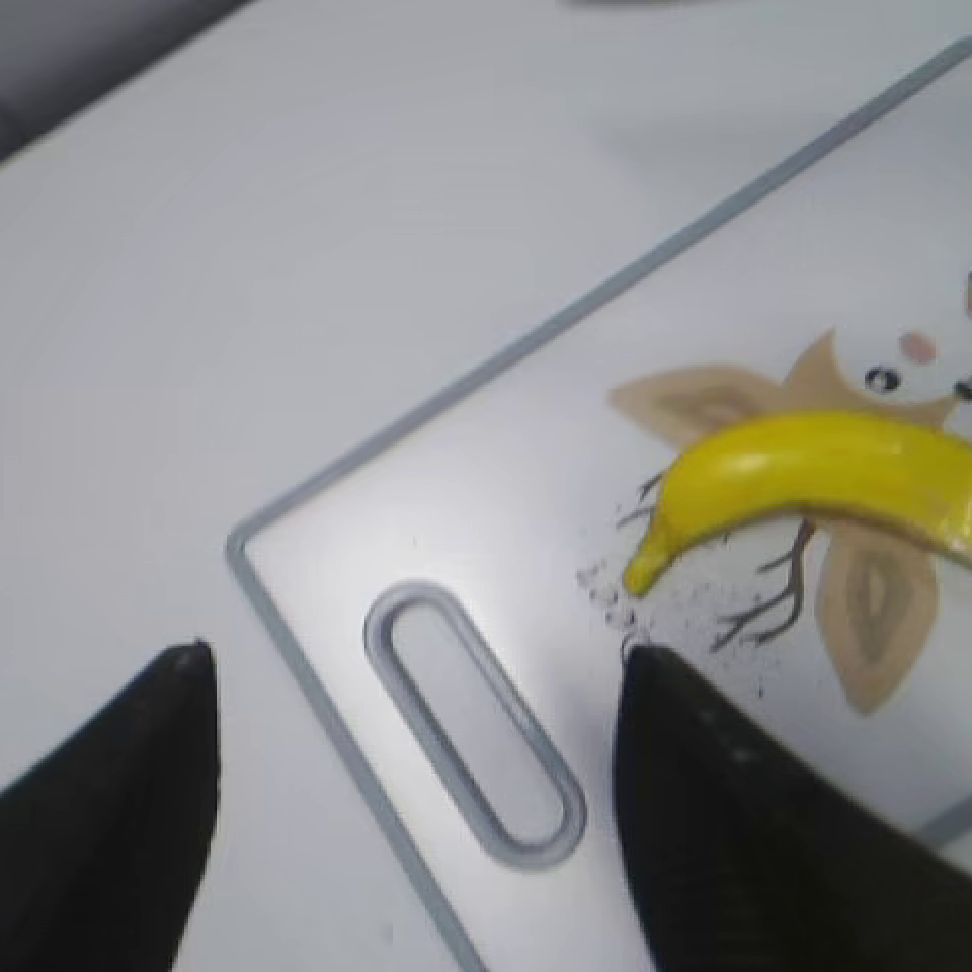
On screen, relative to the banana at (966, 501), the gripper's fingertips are lower.
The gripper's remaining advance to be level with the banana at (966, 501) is 188 mm.
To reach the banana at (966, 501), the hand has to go right.
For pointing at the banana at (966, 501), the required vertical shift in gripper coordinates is down.
